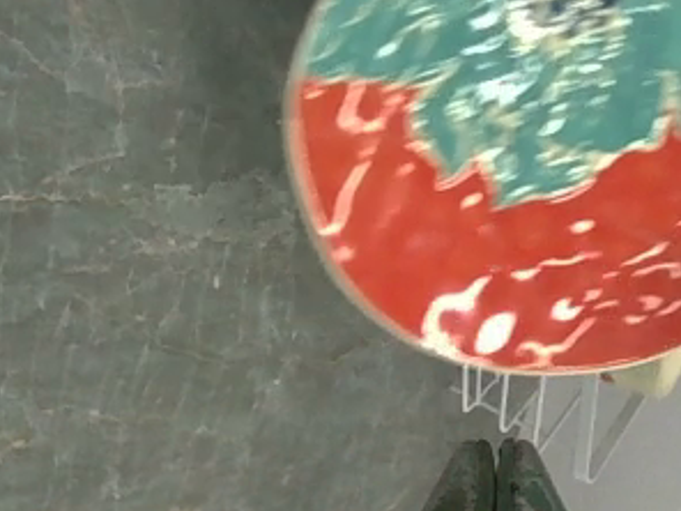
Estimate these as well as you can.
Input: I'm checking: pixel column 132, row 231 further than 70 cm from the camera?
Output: no
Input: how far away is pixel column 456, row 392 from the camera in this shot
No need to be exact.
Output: 0.69 m
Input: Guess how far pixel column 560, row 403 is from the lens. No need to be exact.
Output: 0.86 m
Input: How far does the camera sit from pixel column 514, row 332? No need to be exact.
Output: 0.38 m
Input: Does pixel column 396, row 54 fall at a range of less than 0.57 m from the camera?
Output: yes
